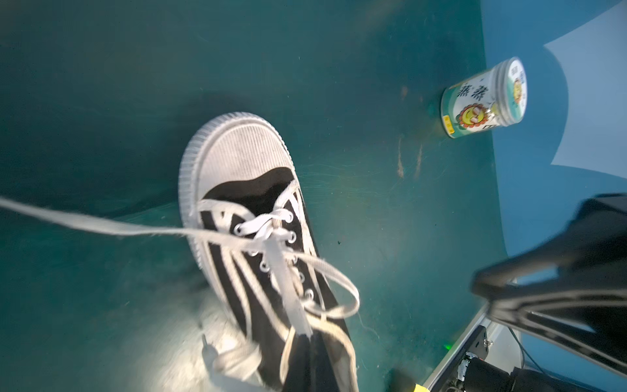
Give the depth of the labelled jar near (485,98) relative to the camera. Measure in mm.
309
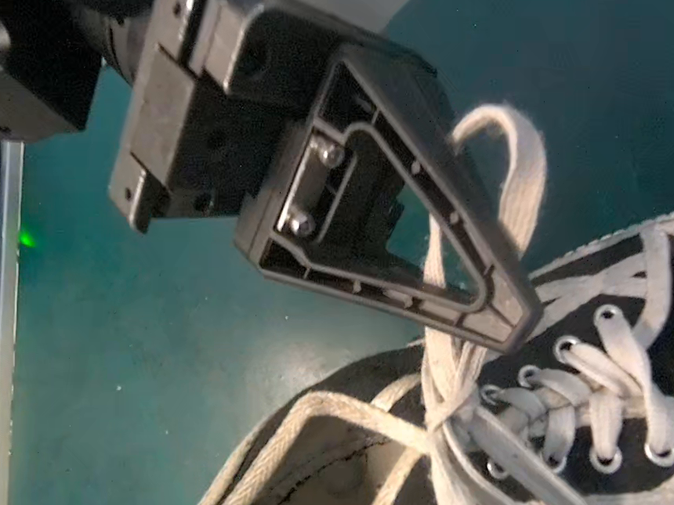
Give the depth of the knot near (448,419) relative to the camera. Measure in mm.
134
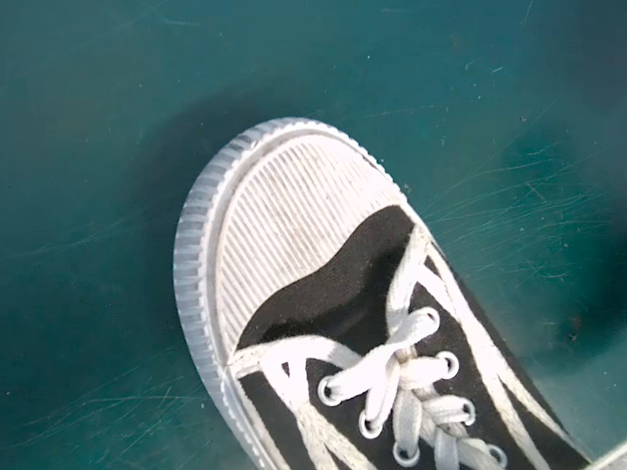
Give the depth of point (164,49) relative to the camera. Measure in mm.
169
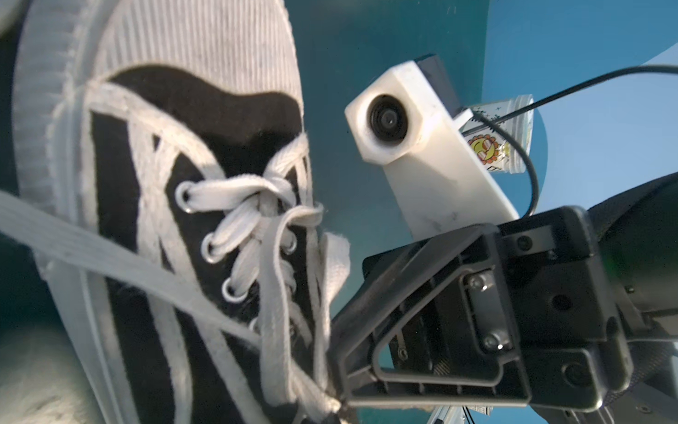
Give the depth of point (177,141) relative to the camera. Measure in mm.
84
